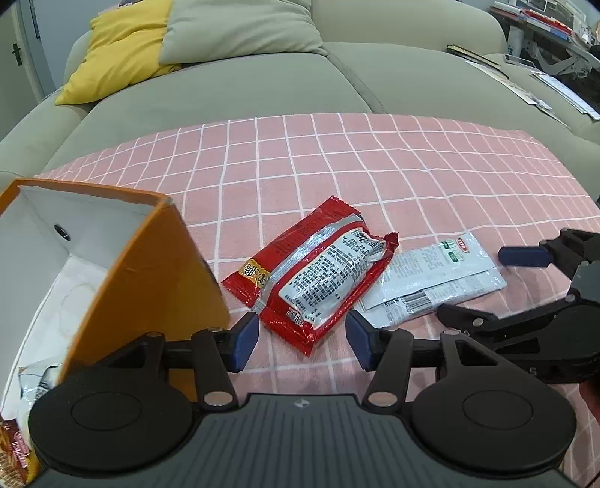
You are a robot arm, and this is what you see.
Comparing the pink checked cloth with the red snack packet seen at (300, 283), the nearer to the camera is the red snack packet.
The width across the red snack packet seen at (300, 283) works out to 0.077 metres.
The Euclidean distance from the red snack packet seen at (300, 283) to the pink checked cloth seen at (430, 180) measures 0.202 metres.
